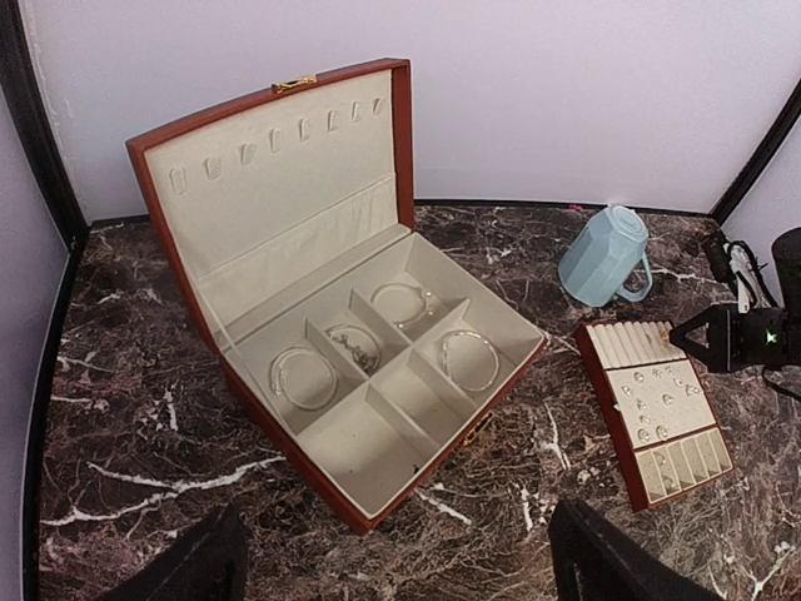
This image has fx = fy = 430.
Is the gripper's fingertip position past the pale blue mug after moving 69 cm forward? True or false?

True

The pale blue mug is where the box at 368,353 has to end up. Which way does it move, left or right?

Right

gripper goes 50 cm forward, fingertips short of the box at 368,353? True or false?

False

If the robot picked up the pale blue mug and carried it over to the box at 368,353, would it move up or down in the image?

Down

